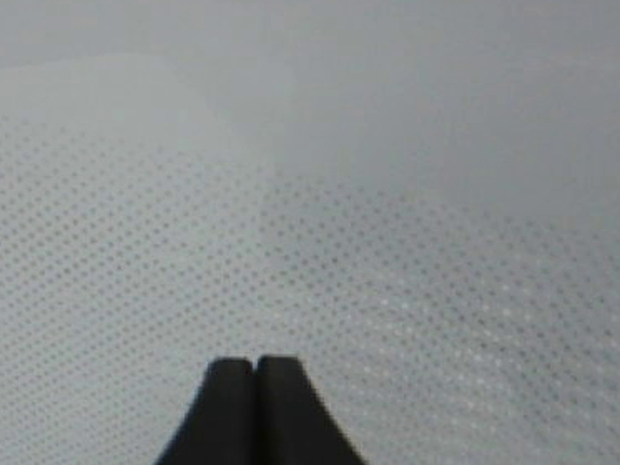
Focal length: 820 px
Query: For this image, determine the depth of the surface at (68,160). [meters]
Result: It's about 0.215 m away.
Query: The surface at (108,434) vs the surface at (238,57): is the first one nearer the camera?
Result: no
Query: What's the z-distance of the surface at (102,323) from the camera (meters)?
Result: 0.241 m, roughly.
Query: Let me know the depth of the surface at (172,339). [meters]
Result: It's roughly 0.249 m from the lens.
